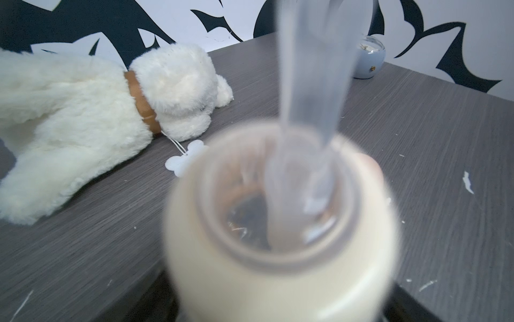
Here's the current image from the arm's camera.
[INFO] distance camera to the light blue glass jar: 0.369 m.
